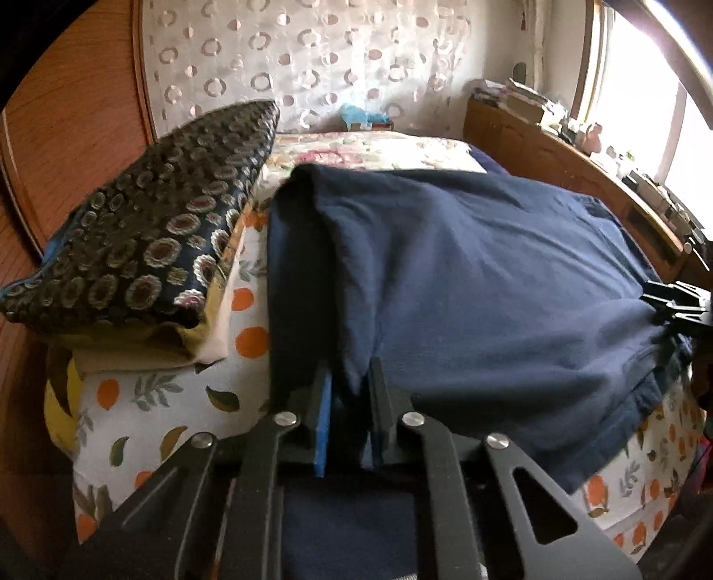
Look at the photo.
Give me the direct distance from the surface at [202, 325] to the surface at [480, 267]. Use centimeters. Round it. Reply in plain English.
distance from the surface at [202, 325] to the surface at [480, 267] is roughly 17 centimeters
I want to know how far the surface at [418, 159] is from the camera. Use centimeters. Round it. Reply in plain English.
The distance between the lens and the surface at [418, 159] is 97 centimeters.
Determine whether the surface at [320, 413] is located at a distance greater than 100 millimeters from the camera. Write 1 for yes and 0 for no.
0
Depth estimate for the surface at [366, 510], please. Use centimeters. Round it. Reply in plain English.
The surface at [366, 510] has a depth from the camera of 9 centimeters.
